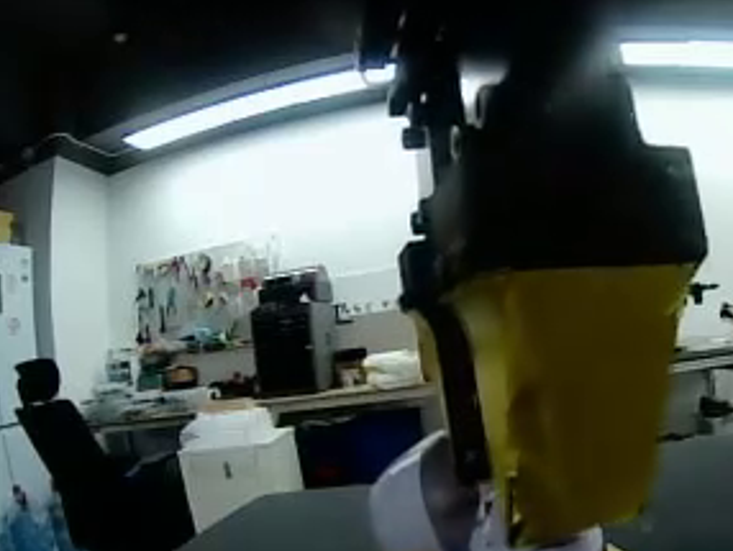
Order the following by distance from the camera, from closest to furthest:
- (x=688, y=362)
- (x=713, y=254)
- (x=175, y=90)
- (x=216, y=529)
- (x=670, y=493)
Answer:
(x=670, y=493)
(x=216, y=529)
(x=688, y=362)
(x=713, y=254)
(x=175, y=90)

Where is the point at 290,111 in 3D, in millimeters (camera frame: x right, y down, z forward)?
(-569, -1109, 3596)

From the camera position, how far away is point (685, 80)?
2.96m

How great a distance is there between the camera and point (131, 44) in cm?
334.1

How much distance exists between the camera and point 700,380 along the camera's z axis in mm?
2660

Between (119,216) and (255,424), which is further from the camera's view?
(119,216)

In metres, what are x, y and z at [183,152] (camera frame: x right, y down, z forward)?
(-1.400, -0.908, 3.795)

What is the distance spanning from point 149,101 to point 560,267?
3814 mm

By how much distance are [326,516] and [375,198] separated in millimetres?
2846

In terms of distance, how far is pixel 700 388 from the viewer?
8.680ft

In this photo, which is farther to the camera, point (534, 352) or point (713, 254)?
point (713, 254)

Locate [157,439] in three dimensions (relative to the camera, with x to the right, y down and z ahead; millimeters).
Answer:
(-1529, 1045, 3488)

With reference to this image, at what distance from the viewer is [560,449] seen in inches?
2.29

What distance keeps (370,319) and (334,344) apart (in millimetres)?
265

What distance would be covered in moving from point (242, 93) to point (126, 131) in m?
0.93

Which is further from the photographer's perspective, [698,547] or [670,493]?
[670,493]

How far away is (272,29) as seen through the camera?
315.1cm

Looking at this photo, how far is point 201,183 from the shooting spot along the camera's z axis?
3.70 m

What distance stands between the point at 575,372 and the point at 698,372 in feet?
10.79

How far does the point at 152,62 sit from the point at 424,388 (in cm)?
281.8

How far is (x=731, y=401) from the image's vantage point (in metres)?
2.54

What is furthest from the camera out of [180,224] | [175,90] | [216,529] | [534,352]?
[180,224]

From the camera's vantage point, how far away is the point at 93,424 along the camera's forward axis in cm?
290.7
